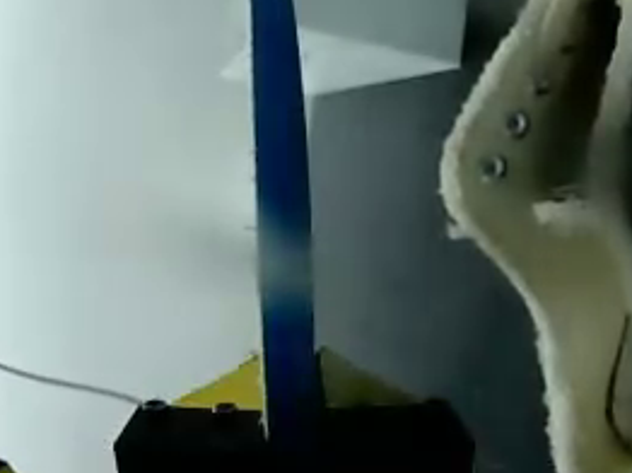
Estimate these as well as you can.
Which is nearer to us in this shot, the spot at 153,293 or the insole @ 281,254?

The insole @ 281,254.

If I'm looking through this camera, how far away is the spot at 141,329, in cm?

About 154.3 cm.

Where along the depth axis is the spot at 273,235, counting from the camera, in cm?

About 8.1 cm.

